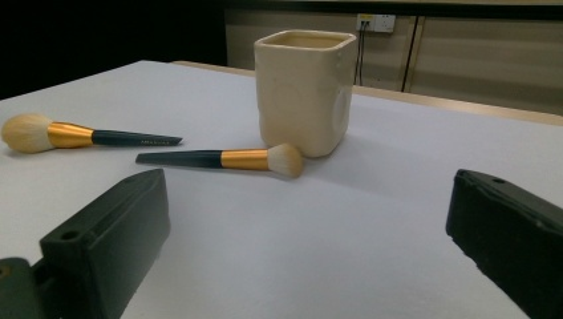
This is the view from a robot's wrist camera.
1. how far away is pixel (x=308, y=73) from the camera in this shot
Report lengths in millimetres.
243 millimeters
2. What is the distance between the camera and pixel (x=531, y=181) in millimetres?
250 millimeters
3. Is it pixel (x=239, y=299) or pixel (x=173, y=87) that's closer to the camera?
pixel (x=239, y=299)
